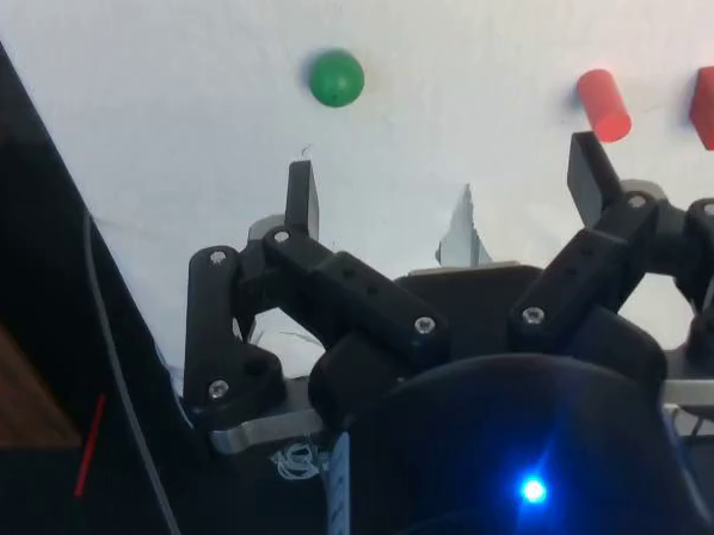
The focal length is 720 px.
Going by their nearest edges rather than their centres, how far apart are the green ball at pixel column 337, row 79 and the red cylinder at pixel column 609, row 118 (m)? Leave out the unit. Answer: 0.175
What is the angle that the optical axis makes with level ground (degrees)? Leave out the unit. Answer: 42
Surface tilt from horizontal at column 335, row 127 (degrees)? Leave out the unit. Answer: 0
